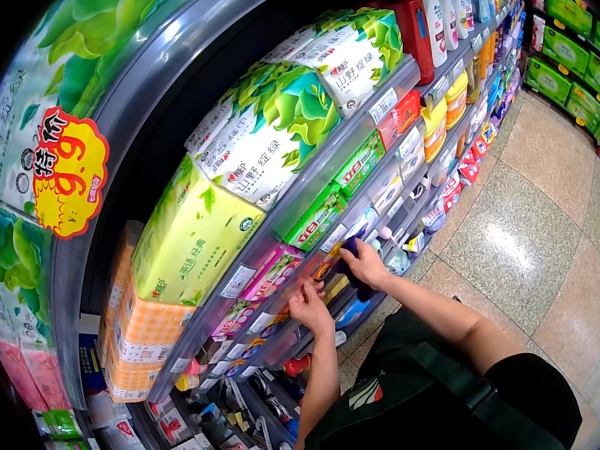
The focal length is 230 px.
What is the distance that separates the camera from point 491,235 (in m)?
1.037

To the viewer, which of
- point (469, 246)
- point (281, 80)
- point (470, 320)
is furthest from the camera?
point (469, 246)

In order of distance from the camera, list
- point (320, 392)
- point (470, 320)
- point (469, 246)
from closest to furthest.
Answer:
point (470, 320) < point (320, 392) < point (469, 246)

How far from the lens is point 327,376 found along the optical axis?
363 millimetres

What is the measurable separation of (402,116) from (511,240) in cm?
128.7

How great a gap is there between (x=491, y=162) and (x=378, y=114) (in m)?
1.490

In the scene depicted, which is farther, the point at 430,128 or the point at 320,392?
the point at 430,128

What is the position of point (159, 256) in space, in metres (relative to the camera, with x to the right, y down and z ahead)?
(-0.151, 0.032, 0.213)

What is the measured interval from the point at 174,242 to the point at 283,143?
151 mm

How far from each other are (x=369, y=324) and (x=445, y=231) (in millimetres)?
726

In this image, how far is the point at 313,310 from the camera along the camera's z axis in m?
0.420

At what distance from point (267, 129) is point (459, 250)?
1.354 metres

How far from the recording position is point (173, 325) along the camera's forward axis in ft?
0.903

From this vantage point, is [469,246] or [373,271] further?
[469,246]

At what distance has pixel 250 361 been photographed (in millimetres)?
608

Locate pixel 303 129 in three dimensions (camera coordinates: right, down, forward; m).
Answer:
(0.002, -0.102, 0.232)

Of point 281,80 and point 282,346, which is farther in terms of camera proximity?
point 282,346

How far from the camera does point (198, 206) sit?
0.691ft

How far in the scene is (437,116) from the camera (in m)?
0.466

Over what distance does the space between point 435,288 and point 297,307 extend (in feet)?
3.502

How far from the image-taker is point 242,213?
25.1 cm

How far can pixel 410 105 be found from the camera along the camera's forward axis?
34.0 cm

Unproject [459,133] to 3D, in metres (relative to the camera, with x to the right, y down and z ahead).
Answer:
(0.563, -0.338, 0.634)
